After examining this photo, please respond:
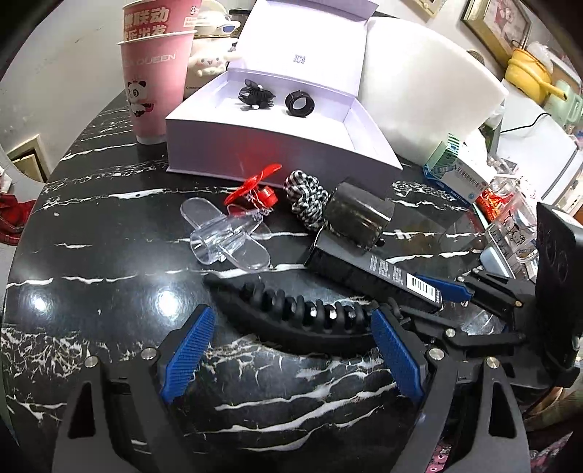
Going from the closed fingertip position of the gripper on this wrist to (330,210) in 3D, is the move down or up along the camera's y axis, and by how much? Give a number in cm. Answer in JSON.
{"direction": "up", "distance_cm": 6.0}

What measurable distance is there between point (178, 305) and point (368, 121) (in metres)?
0.310

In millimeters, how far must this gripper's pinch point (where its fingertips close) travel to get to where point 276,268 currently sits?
37

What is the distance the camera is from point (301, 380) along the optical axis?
0.392 ft

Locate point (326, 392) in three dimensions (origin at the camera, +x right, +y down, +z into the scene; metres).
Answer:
(0.022, 0.092, 0.118)

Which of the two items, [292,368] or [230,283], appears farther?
[230,283]

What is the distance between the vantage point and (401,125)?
308mm

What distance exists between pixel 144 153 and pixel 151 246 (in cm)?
13.3

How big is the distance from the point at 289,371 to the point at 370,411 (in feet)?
0.215

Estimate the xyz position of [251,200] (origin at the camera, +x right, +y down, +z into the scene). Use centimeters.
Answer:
(-3.0, -3.6, 17.0)

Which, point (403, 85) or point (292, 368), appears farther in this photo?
point (403, 85)

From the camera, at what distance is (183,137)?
16.0 centimetres

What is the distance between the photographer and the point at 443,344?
4.10 inches

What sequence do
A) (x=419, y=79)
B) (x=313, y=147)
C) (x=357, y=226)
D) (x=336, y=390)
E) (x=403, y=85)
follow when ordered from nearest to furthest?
(x=336, y=390) < (x=357, y=226) < (x=313, y=147) < (x=419, y=79) < (x=403, y=85)

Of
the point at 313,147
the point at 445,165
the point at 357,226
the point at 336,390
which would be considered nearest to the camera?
the point at 336,390

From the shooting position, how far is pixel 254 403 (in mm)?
105

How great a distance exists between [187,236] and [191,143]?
0.272 ft

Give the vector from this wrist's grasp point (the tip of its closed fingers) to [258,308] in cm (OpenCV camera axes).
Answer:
(-1.9, 0.4, 0.2)

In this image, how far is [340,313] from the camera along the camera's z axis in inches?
5.25

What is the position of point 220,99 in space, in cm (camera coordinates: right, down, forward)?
(-10.8, -22.9, 28.2)

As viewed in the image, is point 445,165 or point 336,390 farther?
point 445,165

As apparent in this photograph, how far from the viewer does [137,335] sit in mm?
107

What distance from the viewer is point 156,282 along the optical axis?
0.427ft

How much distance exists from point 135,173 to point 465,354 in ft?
1.008

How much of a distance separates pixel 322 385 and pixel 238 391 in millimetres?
52

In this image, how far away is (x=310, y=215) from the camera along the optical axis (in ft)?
0.566

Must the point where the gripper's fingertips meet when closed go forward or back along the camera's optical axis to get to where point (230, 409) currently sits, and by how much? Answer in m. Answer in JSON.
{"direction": "back", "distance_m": 0.031}
